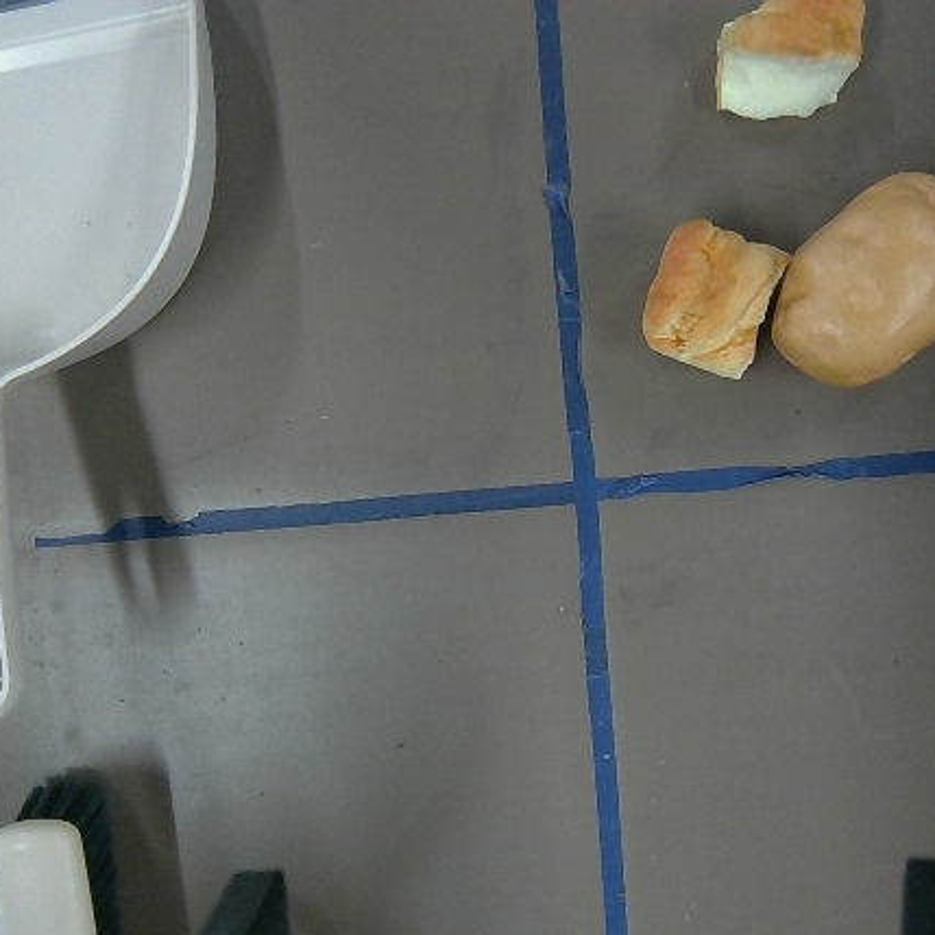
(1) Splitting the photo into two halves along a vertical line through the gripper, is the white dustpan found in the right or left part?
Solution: left
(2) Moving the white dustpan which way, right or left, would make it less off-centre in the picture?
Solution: right
